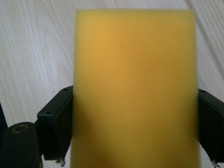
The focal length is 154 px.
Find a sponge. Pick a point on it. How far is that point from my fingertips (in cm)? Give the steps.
Where the fingertips would meet: pixel (128, 92), depth ≈ 11.2 cm
Sponge: pixel (134, 86), depth ≈ 7.8 cm
Ahead = object depth − fingertip depth = 7.8 − 11.2 = -3.4 cm
Right of the fingertips ≈ 0.0 cm
Down from the fingertips ≈ -0.5 cm
Distance = √(ahead² + right² + down²) = √((-3.4)² + 0.0² + (-0.5)²) = 3.4 cm
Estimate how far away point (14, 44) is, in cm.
16.4
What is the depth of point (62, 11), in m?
0.167
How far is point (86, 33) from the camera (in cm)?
8.1
